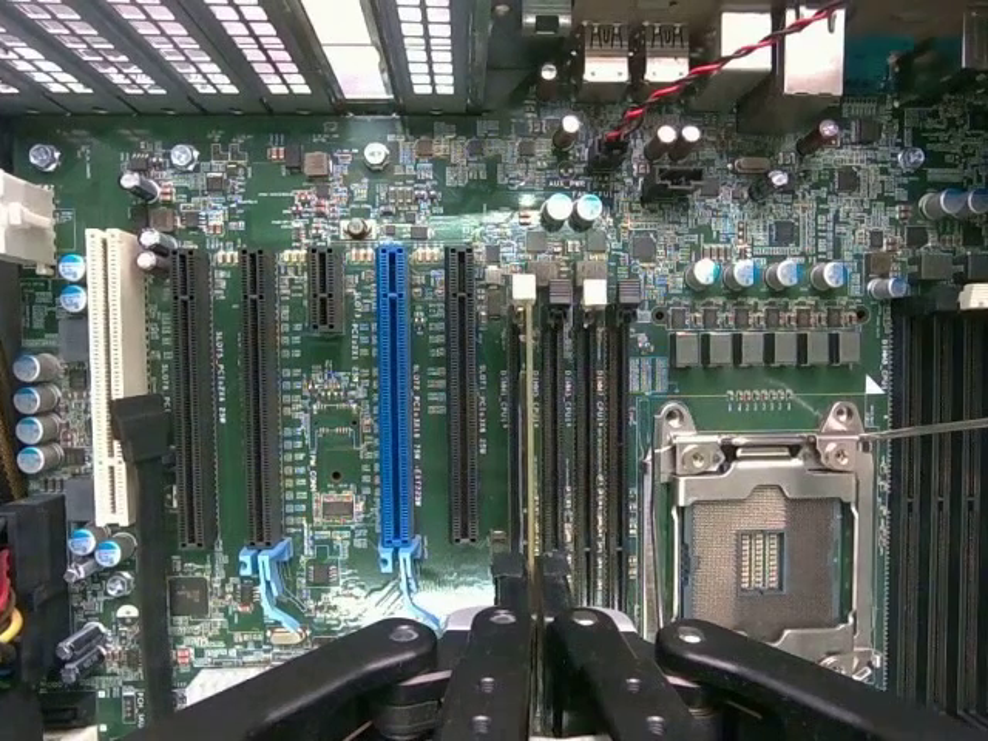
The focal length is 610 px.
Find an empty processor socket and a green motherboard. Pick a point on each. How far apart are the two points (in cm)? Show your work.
Empty processor socket: pixel (763, 541), depth ≈ 19.4 cm
Green motherboard: pixel (338, 402), depth ≈ 19.0 cm
Gap in the image plane ≈ 14.2 cm
Depth gap = 19.4 - 19.0 = 0.4 cm
Distance = sqrt(gap in the image plane^2 + depth gap^2) = sqrt(14.2^2 + 0.4^2) = 14.2 cm
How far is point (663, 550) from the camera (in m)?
0.193
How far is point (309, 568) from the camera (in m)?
0.191
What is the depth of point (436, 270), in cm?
19.0
